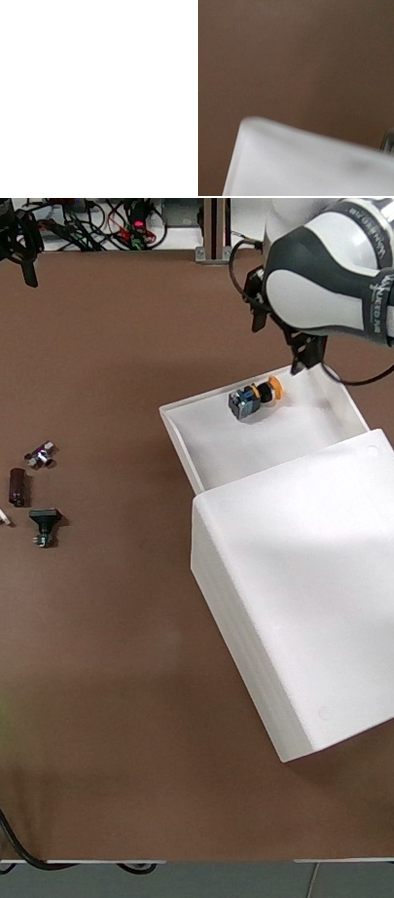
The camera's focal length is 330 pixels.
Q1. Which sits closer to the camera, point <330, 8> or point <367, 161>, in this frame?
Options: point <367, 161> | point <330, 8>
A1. point <367, 161>

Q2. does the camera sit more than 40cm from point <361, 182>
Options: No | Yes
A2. No

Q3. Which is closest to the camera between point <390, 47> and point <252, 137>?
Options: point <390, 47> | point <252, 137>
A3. point <252, 137>

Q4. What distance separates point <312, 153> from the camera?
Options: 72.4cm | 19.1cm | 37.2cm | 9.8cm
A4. 19.1cm

